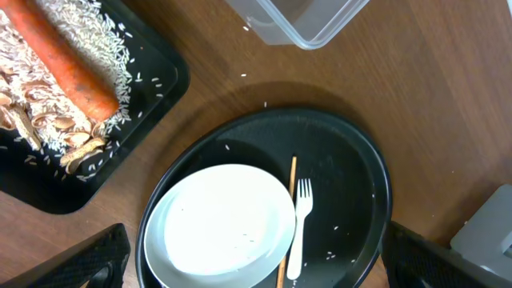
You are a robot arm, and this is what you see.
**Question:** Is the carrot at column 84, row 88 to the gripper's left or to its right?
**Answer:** left

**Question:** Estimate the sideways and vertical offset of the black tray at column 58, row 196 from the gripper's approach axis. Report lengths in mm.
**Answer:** 201 mm to the left, then 89 mm down

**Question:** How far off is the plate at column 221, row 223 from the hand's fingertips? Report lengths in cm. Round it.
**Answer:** 25 cm

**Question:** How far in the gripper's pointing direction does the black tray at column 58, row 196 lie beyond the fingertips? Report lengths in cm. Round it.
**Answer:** 14 cm

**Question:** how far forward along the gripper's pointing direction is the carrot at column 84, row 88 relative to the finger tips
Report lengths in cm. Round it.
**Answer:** 15 cm

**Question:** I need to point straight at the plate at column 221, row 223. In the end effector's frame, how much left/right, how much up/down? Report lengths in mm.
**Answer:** 46 mm to the left, then 165 mm down

